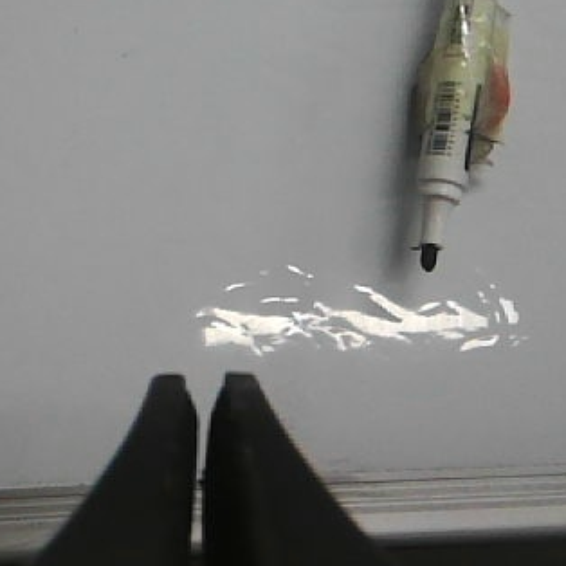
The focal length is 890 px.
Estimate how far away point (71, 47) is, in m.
0.29
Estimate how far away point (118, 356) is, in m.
0.27
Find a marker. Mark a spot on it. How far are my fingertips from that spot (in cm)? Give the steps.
Where the fingertips would meet: at (199, 438), depth ≈ 11.6 cm
Marker: at (464, 91), depth ≈ 26.9 cm
Ahead = object depth - fingertip depth = 26.9 - 11.6 = 15.3 cm
Right of the fingertips ≈ 7.9 cm
Down from the fingertips ≈ -6.2 cm
Total distance = √(ahead² + right² + down²) = √(15.3² + 7.9² + (-6.2)²) = 18.3 cm
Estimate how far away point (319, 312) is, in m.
0.28
